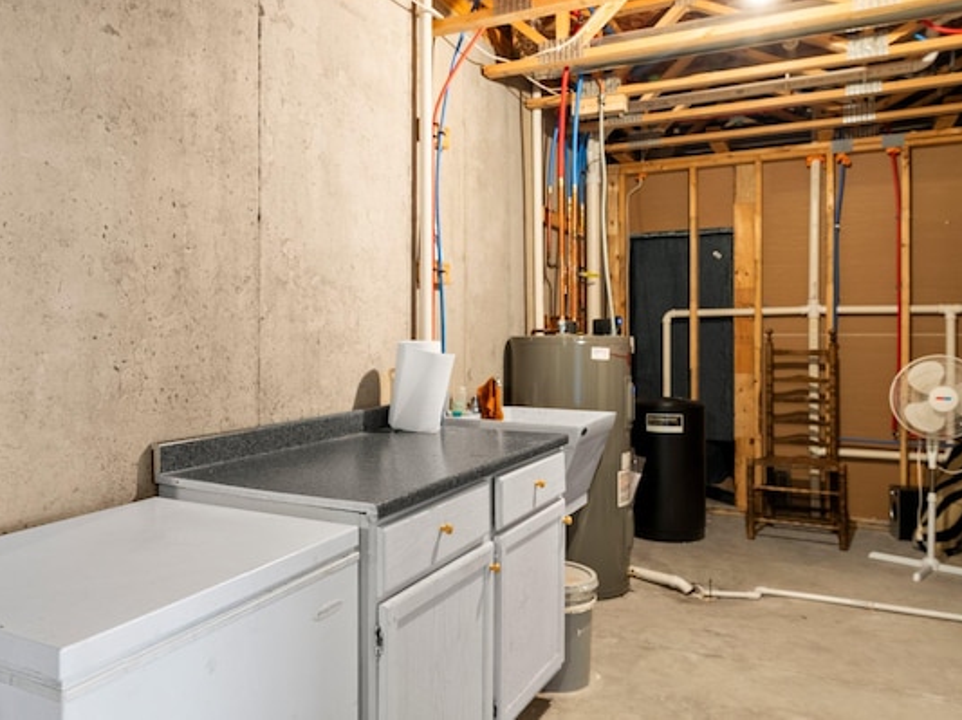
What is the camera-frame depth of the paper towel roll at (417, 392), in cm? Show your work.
Edge pixels: (428, 340), (414, 432)
Actual size across the view ≈ 30.1 cm
Size in pixels = √((428 − 414)² + (432 − 340)²) = 93 px
Focal length ≈ 760 px
Depth = focal length × actual size ÷ size in pixels = 760 × 30.1 ÷ 93 = 246.0 cm
